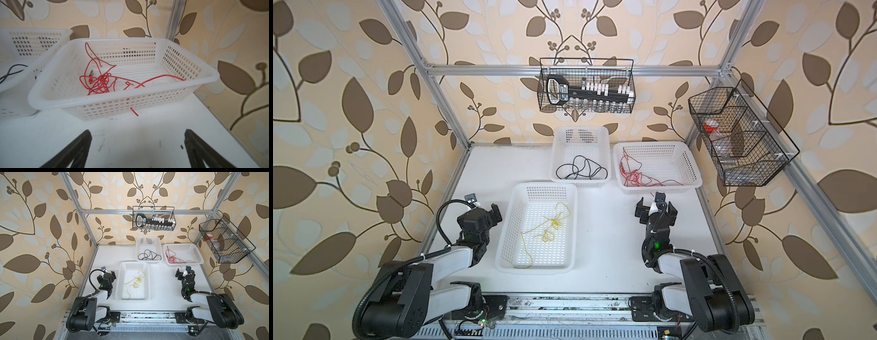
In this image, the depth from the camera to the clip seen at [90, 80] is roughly 30.2 centimetres.
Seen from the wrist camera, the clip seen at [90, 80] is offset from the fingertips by 14.9 centimetres left.
